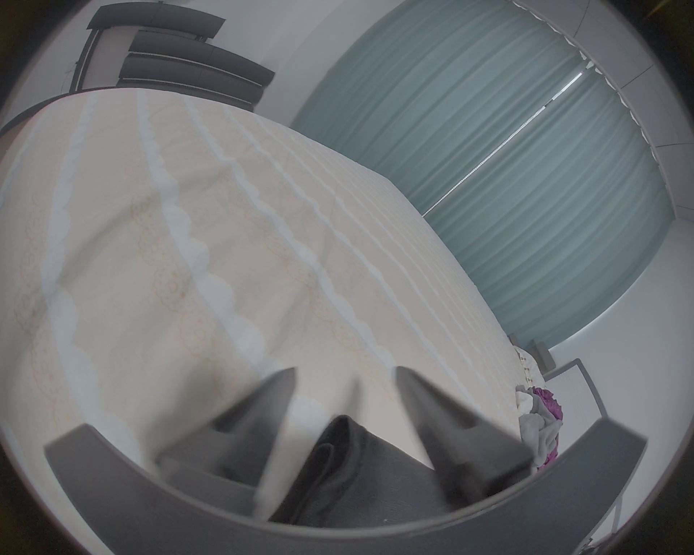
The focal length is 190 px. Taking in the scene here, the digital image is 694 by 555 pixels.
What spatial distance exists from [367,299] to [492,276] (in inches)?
60.45

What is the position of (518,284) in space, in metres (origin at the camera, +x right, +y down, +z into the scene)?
(1.339, 0.051, 1.140)

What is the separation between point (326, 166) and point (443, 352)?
0.412 m

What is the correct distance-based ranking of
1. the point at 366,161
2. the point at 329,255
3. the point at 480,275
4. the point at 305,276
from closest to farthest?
1. the point at 305,276
2. the point at 329,255
3. the point at 480,275
4. the point at 366,161

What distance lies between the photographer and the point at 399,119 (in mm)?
1183

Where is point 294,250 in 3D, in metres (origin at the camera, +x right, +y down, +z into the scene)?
(-0.042, -0.022, 0.150)

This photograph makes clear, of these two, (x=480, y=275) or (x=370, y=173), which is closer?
(x=370, y=173)

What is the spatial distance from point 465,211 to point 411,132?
0.732m

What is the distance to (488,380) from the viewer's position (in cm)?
29.6

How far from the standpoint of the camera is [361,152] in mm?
1426

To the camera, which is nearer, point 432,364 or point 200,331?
point 200,331

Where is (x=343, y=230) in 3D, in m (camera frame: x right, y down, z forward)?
(-0.003, -0.060, 0.233)

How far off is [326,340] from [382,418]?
0.069 metres

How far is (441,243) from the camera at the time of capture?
0.911m

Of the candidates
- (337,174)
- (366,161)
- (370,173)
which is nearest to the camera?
(337,174)

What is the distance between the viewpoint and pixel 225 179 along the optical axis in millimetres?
140

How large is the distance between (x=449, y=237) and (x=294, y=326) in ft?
4.904

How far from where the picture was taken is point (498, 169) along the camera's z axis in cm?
97.5

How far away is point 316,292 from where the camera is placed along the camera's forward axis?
0.140m

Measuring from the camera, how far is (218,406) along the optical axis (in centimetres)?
6.0

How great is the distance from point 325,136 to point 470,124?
4.111 ft

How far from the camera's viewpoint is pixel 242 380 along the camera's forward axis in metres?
0.074

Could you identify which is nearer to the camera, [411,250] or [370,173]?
[411,250]
